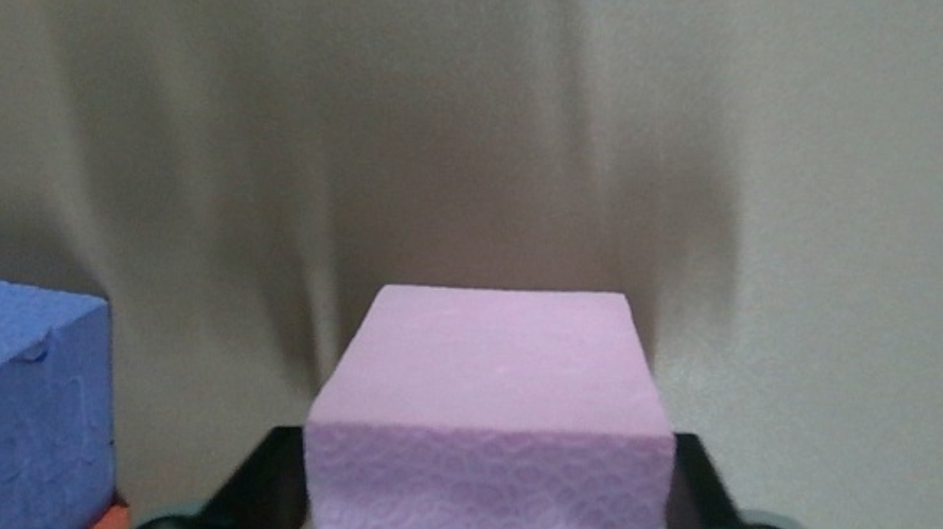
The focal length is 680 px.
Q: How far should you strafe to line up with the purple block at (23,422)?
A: 9.7 centimeters to the left
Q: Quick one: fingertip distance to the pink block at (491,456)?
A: 5.2 centimeters
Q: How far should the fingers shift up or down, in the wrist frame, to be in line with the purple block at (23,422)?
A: 2.0 centimeters up
